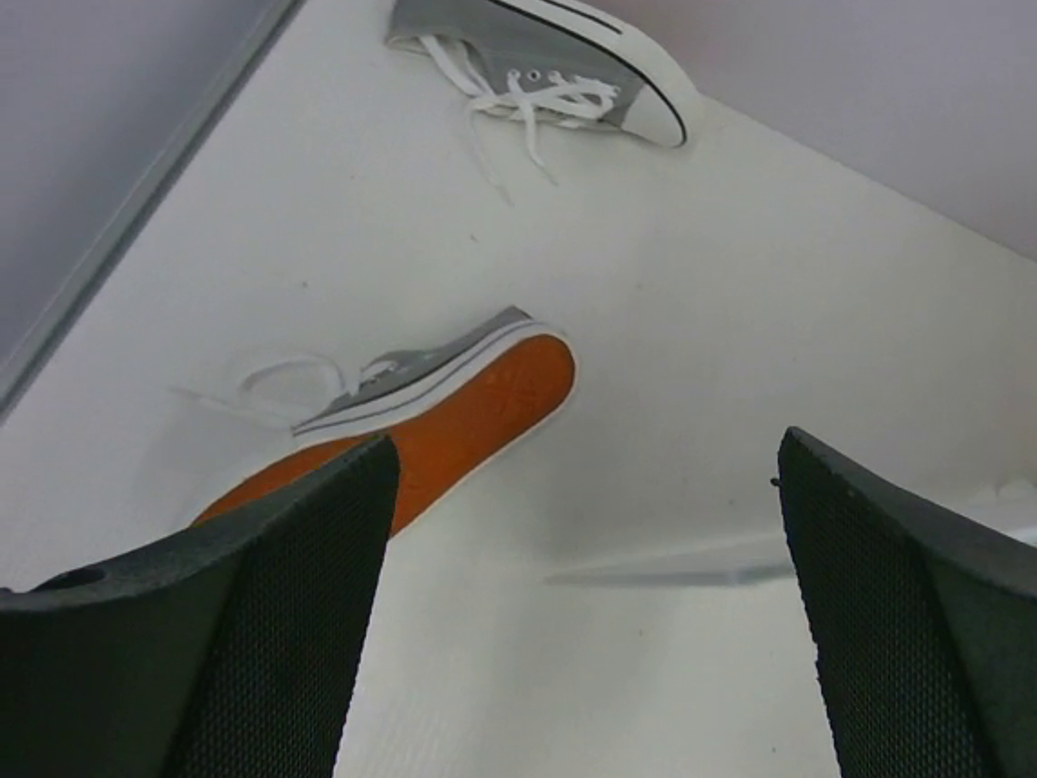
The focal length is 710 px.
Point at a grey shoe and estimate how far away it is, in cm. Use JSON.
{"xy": [537, 55], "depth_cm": 53.8}
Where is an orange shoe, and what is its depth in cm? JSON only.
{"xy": [454, 403], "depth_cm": 42.4}
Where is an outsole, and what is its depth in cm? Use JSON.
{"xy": [445, 443], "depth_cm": 42.7}
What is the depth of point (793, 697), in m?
0.481
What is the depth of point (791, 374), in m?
0.563
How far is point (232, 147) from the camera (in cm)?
49.9
